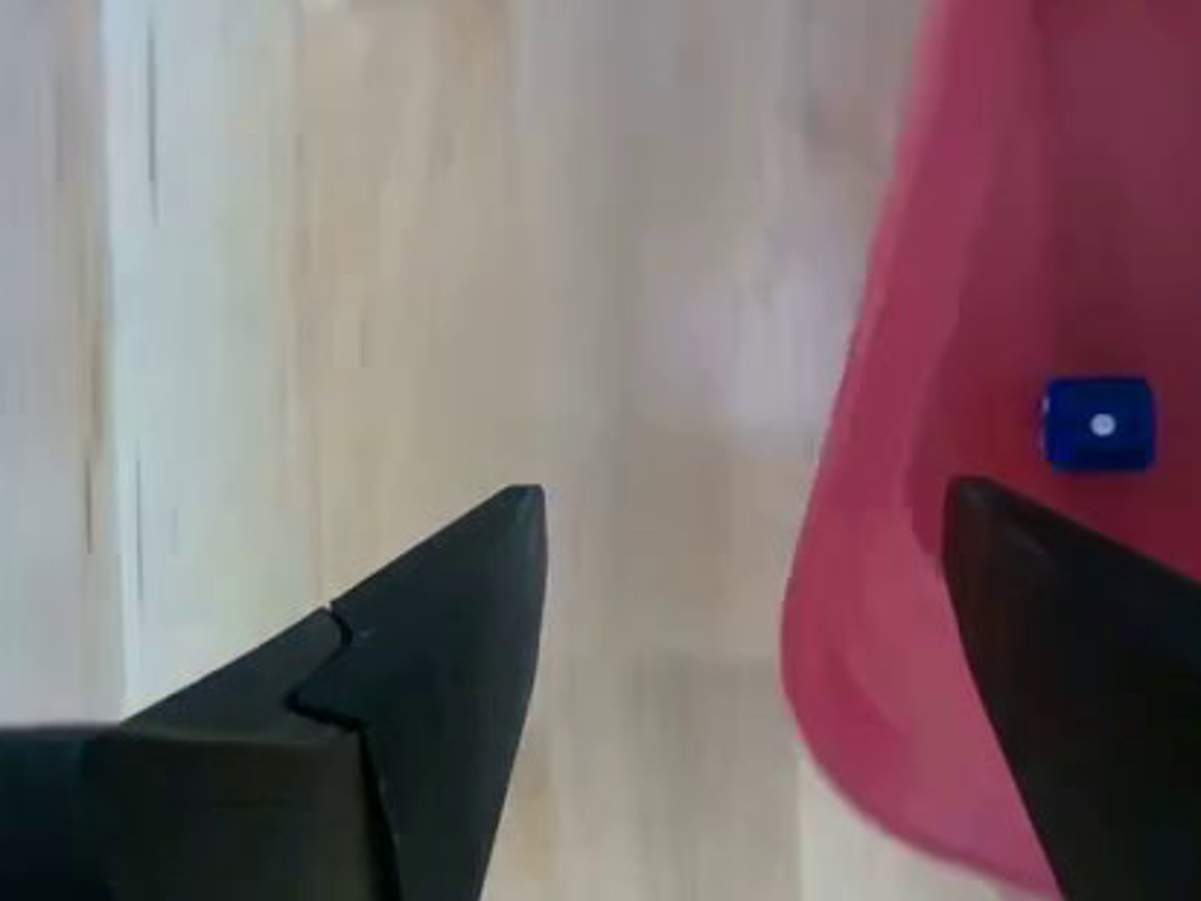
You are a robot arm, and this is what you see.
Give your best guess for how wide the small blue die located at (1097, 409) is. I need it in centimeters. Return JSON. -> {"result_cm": 1.5}
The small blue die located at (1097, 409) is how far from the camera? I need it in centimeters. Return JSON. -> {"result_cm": 13.9}
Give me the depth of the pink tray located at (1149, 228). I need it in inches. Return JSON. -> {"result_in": 5.5}
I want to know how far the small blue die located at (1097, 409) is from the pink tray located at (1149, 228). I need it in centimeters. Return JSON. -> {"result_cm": 2.8}
